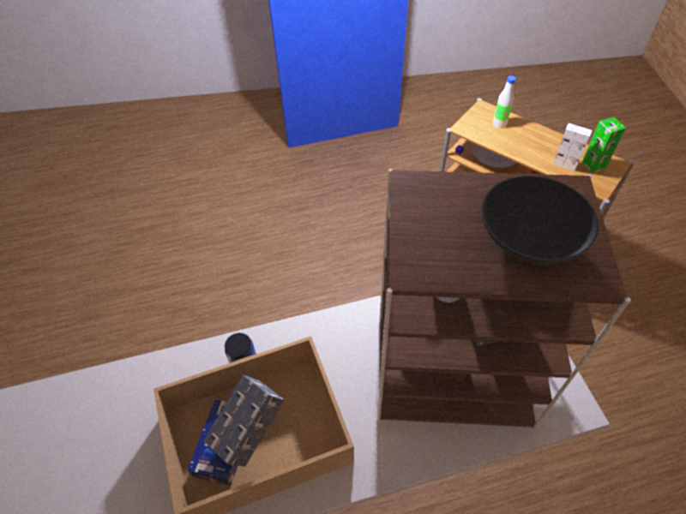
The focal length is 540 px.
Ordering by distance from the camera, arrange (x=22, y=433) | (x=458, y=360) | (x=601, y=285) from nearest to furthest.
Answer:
(x=601, y=285) < (x=458, y=360) < (x=22, y=433)

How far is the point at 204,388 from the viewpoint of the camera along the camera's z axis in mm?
1371

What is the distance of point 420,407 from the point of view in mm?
1370

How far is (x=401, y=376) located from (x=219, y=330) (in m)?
1.523

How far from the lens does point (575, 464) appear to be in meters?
2.193

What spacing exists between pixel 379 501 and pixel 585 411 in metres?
1.052

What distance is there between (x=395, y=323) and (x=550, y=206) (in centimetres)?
35.7

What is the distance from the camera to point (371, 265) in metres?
2.823

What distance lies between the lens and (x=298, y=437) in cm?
134.2

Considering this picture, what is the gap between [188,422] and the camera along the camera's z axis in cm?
137.0

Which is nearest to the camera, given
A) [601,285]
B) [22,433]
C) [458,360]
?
[601,285]

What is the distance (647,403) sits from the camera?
2.344 metres

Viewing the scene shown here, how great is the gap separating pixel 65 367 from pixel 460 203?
2.190 m

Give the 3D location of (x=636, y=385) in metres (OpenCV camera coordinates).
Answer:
(1.296, 0.566, 2.395)

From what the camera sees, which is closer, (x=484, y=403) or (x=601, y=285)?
(x=601, y=285)

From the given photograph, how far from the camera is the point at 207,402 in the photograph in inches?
55.19

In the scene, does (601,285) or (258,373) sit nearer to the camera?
(601,285)

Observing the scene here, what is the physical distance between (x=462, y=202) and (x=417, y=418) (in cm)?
60.5

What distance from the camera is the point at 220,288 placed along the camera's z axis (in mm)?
2752

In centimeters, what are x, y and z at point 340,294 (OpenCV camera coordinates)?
(-1.1, 18.7, 271.6)

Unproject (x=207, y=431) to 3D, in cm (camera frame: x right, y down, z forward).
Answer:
(-32.6, 41.8, 130.0)

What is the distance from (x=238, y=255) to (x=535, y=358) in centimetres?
199.8

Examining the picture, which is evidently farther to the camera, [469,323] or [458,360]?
[458,360]
